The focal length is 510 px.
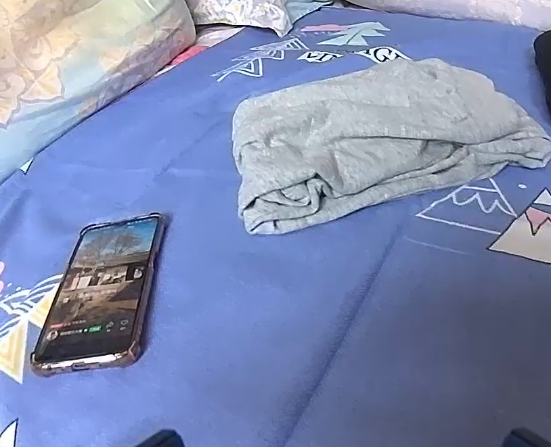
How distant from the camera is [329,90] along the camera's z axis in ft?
1.421

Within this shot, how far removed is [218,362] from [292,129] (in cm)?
19.4

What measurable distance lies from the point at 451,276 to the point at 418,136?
0.121 meters

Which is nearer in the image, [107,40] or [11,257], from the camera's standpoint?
[11,257]

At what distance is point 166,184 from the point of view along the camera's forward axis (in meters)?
0.437

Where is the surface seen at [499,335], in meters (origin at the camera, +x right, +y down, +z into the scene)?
(0.117, 0.057, 0.241)

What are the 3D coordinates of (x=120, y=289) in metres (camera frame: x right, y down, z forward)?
(-0.100, 0.039, 0.312)

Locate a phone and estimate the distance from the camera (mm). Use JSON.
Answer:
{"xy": [101, 293], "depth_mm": 313}

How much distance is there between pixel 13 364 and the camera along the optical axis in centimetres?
27.6

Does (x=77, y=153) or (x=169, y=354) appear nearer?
(x=169, y=354)

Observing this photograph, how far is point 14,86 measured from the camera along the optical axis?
506 millimetres

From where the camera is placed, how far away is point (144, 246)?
35.1cm

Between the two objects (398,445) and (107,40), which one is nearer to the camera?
(398,445)

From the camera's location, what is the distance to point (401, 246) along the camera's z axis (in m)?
0.317

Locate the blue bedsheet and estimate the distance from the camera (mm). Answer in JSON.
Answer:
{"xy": [405, 326], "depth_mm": 258}

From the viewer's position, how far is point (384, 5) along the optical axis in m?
0.861

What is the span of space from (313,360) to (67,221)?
270mm

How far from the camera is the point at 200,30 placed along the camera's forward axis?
2.953 feet

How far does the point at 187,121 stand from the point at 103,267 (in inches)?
9.90
